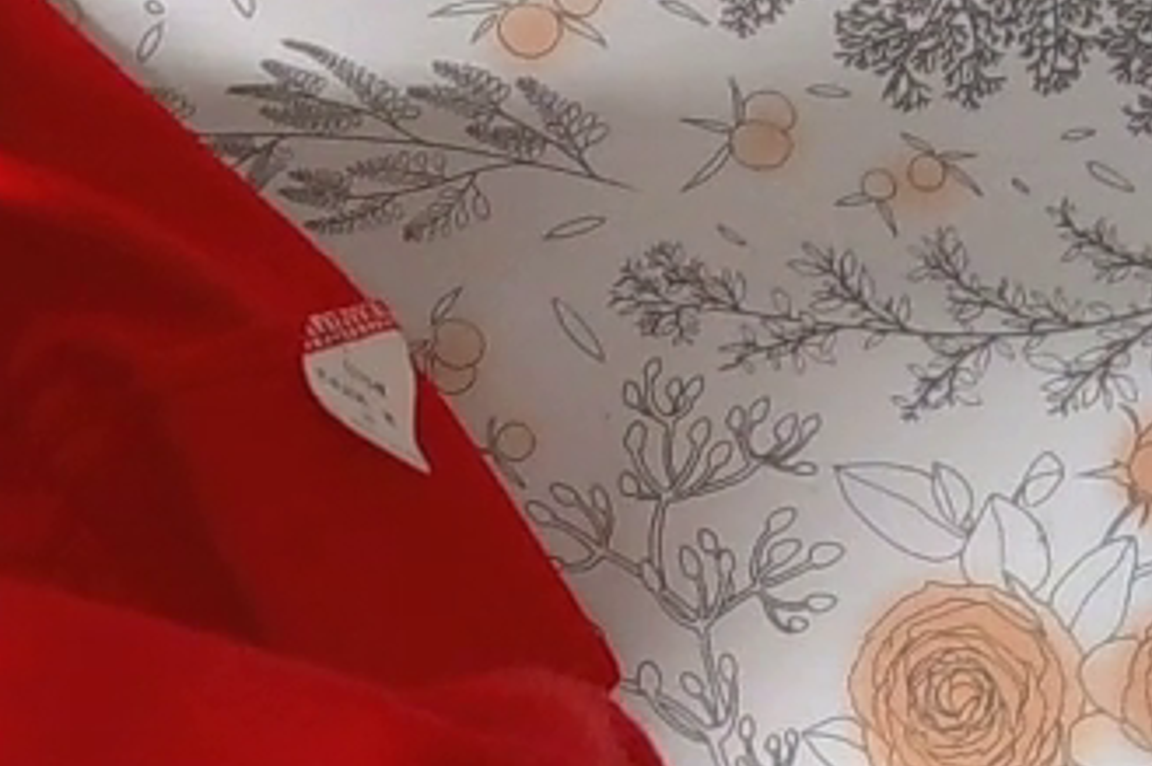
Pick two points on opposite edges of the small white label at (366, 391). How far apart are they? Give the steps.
True size ≈ 1.6 cm
Opposite edges: (317, 399), (414, 385)
Size in the image = sqrt((414 - 317)^2 + (399 - 385)^2) = 98 px
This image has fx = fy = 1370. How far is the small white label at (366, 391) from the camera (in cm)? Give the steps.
Depth = focal length * true size / size in the image = 1370 * 1.6 / 98 = 22.4 cm
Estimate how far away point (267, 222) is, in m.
0.231
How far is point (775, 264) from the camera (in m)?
0.247
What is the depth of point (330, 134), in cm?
25.2
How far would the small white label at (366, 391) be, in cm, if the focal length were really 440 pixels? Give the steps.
Depth = focal length * true size / size in the image = 440 * 1.6 / 98 = 7.2 cm
